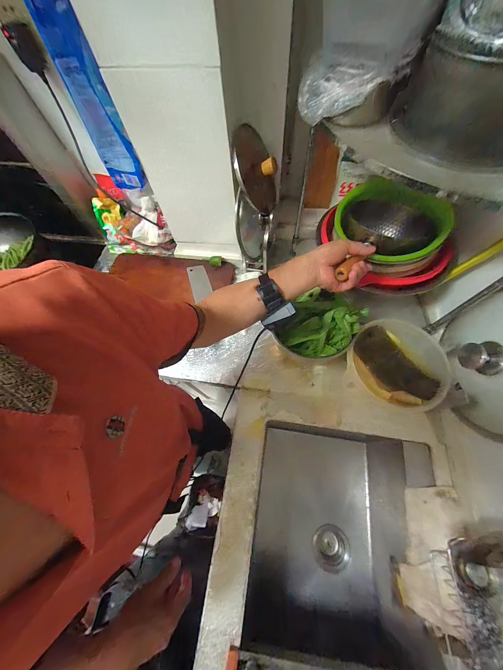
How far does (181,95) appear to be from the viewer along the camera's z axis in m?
0.452

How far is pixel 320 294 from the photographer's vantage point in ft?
2.002

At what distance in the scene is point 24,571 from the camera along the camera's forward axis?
0.165m

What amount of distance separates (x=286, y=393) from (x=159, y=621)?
1.542 feet

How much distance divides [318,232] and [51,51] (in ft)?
2.101

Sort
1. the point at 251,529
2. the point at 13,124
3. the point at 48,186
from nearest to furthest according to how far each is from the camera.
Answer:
1. the point at 251,529
2. the point at 13,124
3. the point at 48,186

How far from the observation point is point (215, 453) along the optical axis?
1.124m

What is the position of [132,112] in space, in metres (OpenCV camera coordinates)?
(-0.265, -0.495, 0.504)

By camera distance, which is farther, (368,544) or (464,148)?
(368,544)

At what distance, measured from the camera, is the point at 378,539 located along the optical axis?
630 millimetres

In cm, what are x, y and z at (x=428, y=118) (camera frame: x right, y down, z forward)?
(27.9, -34.2, 35.7)

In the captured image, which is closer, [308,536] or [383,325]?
[383,325]

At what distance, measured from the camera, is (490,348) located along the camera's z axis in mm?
449

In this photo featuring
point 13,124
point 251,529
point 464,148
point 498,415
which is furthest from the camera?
point 13,124

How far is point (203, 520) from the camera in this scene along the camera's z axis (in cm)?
94.3

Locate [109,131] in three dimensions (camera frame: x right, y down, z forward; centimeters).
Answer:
(-31.0, -44.6, 49.5)

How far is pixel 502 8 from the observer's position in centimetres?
24.9

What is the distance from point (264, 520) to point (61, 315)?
874 millimetres

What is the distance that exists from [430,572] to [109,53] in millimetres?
1269

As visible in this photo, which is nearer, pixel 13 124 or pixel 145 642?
pixel 145 642

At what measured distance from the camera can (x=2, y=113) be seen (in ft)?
1.884

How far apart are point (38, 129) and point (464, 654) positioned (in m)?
1.470

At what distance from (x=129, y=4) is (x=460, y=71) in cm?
48.1
